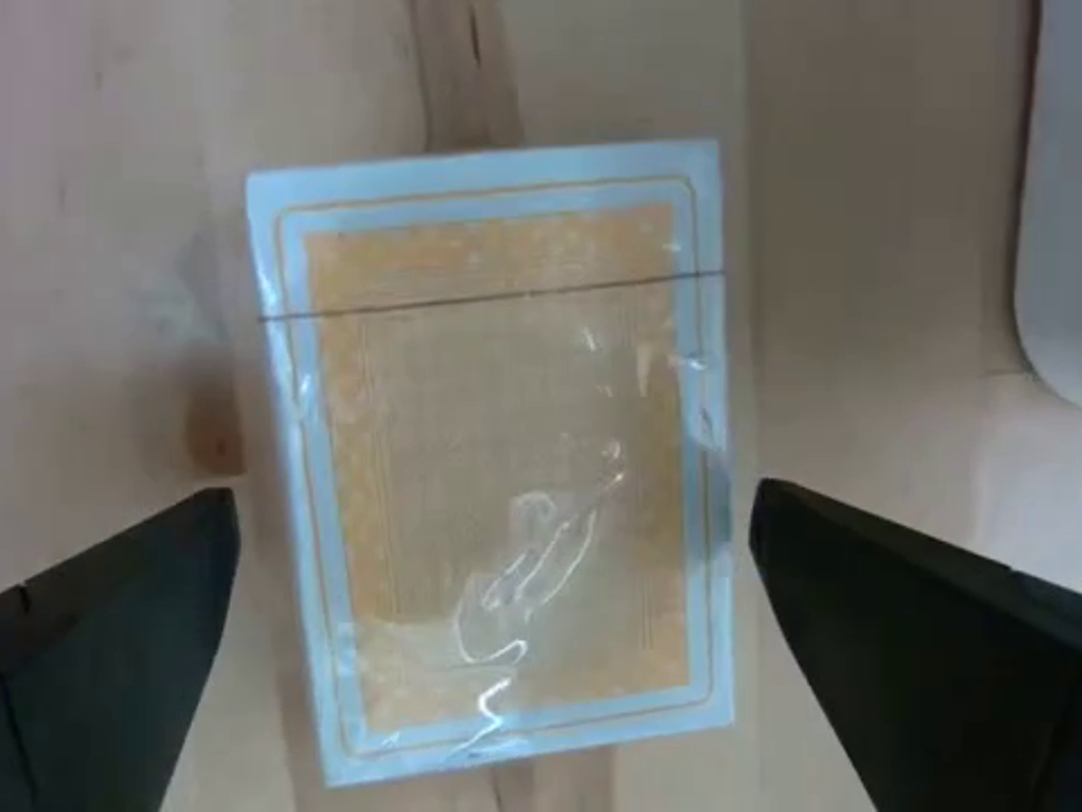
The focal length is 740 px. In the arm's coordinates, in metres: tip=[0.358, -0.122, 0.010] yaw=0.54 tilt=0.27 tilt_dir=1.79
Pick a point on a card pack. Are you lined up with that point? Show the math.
Card pack: pixel (494, 440)
Spot straight below the gripper: (512, 526)
Offset right in the image ≈ -0.004 m
Offset up in the image ≈ 0.013 m
Image right, in the arm's axes = (cos(yaw), sin(yaw)) = (cos(0.54), sin(0.54)) = (0.858, 0.514)
Image up, in the arm's axes = (-sin(yaw), cos(yaw)) = (-0.514, 0.858)
Move = offset right · image right + offset up · image up = -0.004 · (0.858, 0.514) + 0.013 · (-0.514, 0.858) = (-0.010, 0.009) m
New position = tip + move = (0.358, -0.122) + (-0.010, 0.009) = (0.348, -0.113) m
Distance to move = √((-0.010)² + 0.009²) = 0.013 m
Lined up (within 0.02 m)? 0.013 < 0.02, so yes
